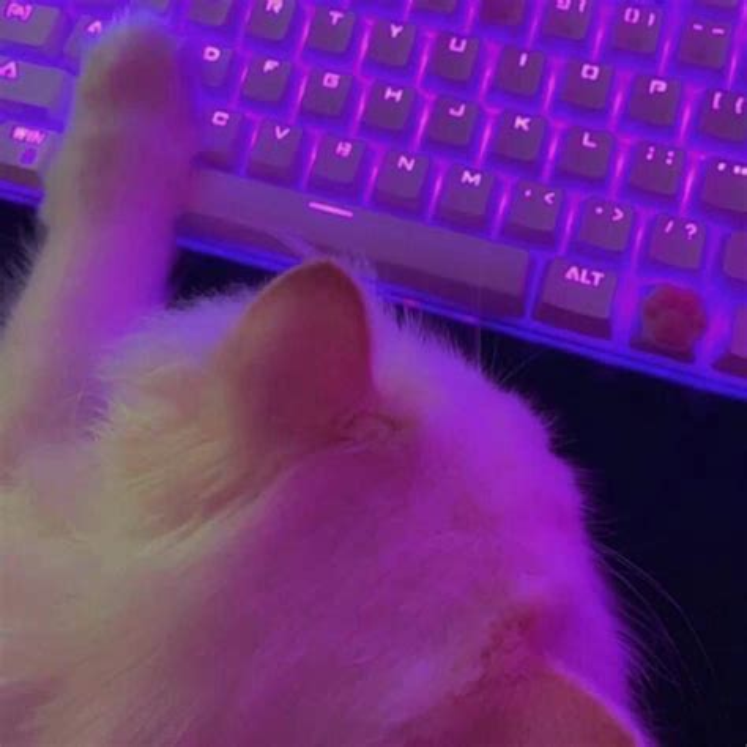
Farther one, the spot at pixel (235, 115) or the spot at pixel (278, 624)? Format: JSON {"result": "spot at pixel (235, 115)"}
How far into the scene is the keycap seen at (371, 238), counting from the camera (cm)? Format: JSON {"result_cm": 46.0}
the depth at the spot at pixel (153, 145) (cm)? Format: JSON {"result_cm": 48.6}
Less than 100 cm from the camera: is that where the spot at pixel (372, 229) is? Format: JSON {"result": true}
